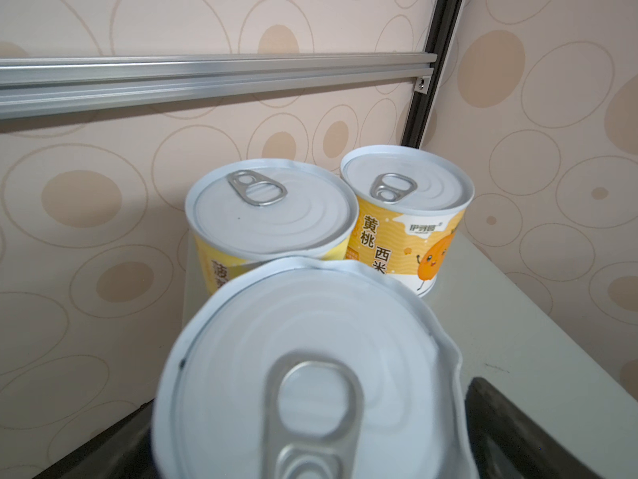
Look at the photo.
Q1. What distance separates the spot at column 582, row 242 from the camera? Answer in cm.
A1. 42.0 centimeters.

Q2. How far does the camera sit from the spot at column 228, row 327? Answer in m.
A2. 0.074 meters.

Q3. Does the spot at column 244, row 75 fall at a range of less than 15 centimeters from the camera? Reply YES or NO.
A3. NO.

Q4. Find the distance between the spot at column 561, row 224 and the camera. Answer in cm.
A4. 43.5 centimeters.

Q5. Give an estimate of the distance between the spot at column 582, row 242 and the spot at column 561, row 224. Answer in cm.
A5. 3.9 centimeters.

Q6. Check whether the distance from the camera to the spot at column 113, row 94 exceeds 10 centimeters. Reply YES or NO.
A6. YES.

